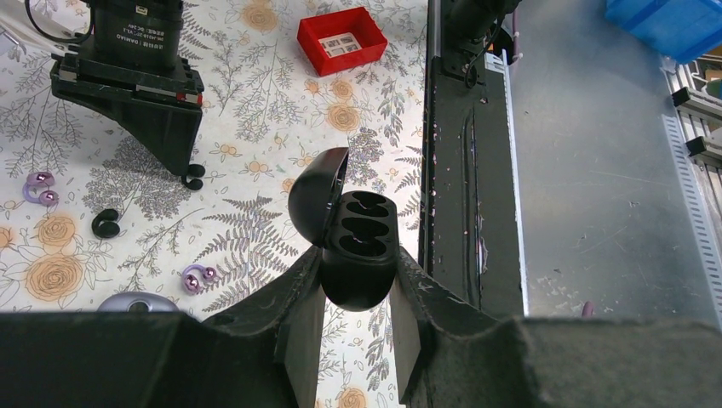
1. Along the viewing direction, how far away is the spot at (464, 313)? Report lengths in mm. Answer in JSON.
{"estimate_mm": 80}
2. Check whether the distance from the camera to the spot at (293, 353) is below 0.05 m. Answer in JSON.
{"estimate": false}
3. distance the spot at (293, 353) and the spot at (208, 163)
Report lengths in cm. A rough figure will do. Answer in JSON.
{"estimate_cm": 35}
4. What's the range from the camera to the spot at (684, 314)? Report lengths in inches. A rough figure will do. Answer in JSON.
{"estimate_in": 20}
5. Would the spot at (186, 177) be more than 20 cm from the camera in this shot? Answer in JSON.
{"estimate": true}
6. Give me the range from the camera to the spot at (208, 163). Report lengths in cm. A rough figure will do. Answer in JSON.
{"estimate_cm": 38}
